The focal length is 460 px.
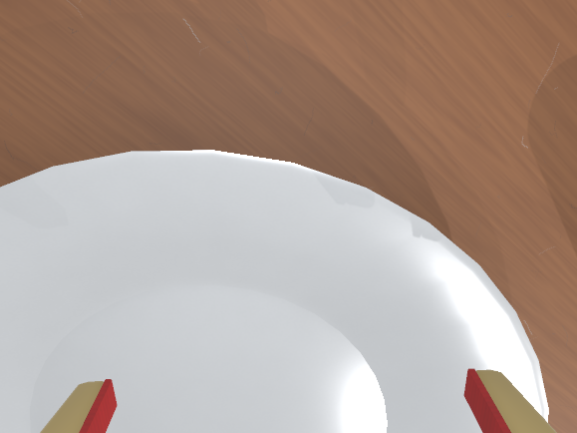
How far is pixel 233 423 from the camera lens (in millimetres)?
184

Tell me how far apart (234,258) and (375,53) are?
78 millimetres

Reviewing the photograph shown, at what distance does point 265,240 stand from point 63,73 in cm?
7.9

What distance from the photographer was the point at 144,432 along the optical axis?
184 mm

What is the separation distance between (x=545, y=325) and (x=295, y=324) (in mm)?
96

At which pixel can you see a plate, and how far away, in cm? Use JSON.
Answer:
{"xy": [226, 313], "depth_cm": 16.5}

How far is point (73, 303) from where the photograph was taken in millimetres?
159

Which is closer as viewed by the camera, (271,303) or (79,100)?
(79,100)

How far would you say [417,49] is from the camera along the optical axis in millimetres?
139

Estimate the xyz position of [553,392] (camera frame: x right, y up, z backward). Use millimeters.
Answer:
(108, -71, -189)

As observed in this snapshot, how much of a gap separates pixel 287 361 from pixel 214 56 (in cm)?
11.1

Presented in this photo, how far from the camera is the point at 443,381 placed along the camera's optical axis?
170 mm

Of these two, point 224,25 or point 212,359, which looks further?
point 212,359

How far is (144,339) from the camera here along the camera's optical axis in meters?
0.168

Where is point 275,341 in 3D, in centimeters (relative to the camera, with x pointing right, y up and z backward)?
(-0.5, -4.6, -17.0)

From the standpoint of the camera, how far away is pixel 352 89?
0.143 meters

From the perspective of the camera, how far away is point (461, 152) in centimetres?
15.1
